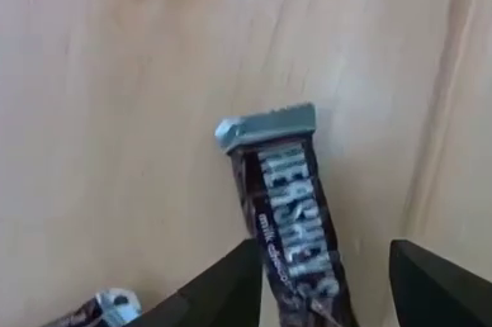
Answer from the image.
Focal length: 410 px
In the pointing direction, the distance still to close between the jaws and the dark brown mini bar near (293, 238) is 2 centimetres.
